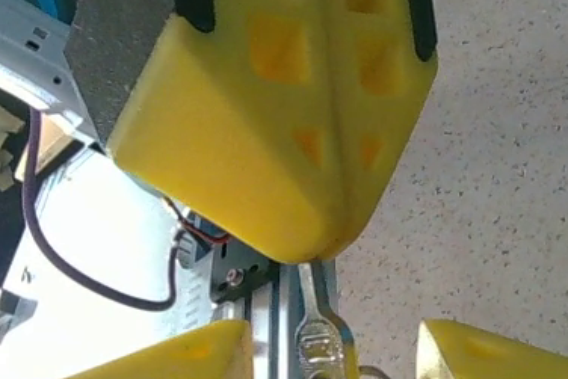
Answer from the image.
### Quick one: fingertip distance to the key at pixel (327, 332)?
0.4 cm

